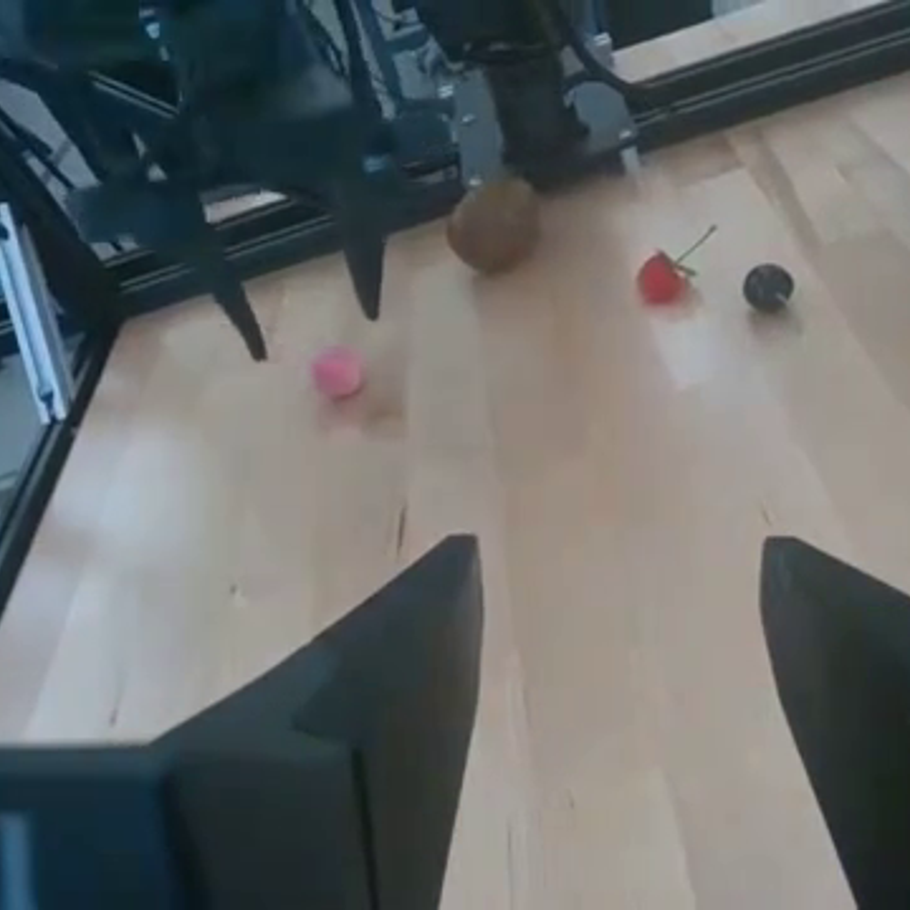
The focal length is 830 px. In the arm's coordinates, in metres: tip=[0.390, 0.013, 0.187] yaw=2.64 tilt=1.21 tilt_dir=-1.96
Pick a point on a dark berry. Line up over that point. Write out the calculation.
Dark berry: pixel (769, 289)
Spot straight below the gripper: below the image
Offset right in the image ≈ 0.065 m
Offset up in the image ≈ 0.292 m
Image right, in the arm's axes = (cos(yaw), sin(yaw)) = (cos(2.64), sin(2.64)) = (-0.877, 0.481)
Image up, in the arm's axes = (-sin(yaw), cos(yaw)) = (-0.481, -0.877)
Move = offset right × image right + offset up × image up = 0.065 × (-0.877, 0.481) + 0.292 × (-0.481, -0.877) = (-0.197, -0.225) m
Goal = tip + move = (0.390, 0.013) + (-0.197, -0.225) = (0.193, -0.212) m
Length of the move = √((-0.197)² + (-0.225)²) = 0.299 m
Lined up before the move (within 0.02 m)? 0.299 ≥ 0.02, so no
